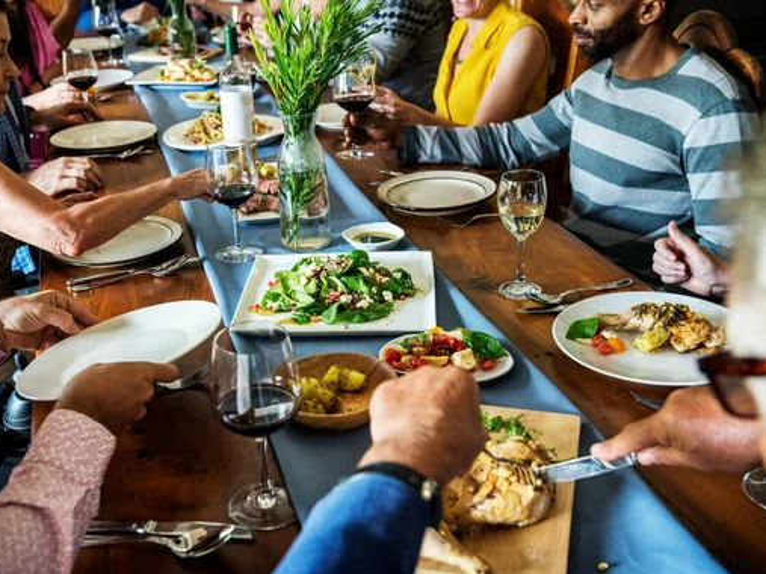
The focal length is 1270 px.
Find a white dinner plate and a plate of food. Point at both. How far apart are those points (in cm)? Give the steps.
White dinner plate: at (121, 345), depth ≈ 162.0 cm
Plate of food: at (342, 292), depth ≈ 171.9 cm
Gap in the image plane ≈ 29.1 cm
Depth gap = 171.9 - 162.0 = 9.9 cm
Total distance = sqrt(gap in the image plane^2 + depth gap^2) = sqrt(29.1^2 + 9.9^2) = 30.7 cm
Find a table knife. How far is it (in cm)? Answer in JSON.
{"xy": [162, 527], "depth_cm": 130.1}
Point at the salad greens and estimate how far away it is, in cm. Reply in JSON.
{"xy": [337, 289], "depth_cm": 172.6}
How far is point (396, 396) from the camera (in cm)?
125.6
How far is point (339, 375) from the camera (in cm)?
149.7
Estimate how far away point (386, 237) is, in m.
1.96
